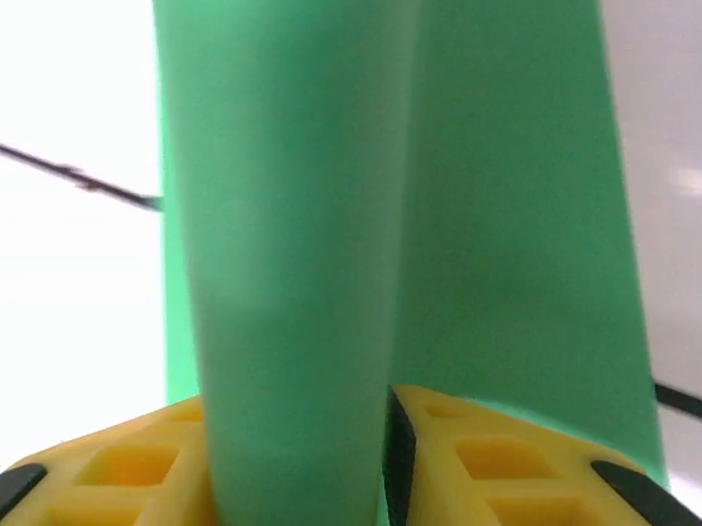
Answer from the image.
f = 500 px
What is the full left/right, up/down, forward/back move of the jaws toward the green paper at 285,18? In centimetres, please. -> 0.3 cm left, 7.0 cm up and 2.3 cm back
